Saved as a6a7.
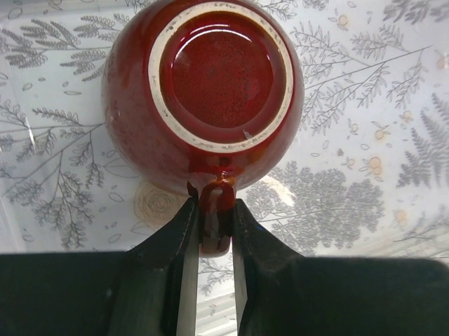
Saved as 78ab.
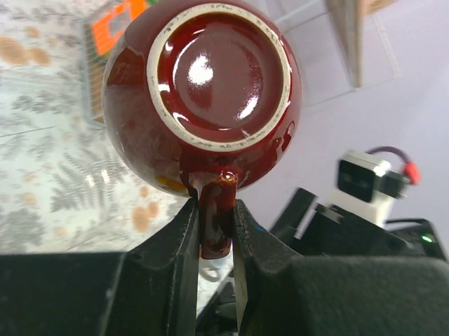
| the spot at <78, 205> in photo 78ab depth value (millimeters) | 393 |
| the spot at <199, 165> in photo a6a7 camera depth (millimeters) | 111 |
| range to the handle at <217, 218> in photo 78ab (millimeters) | 119 |
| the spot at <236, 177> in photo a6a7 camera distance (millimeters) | 120 |
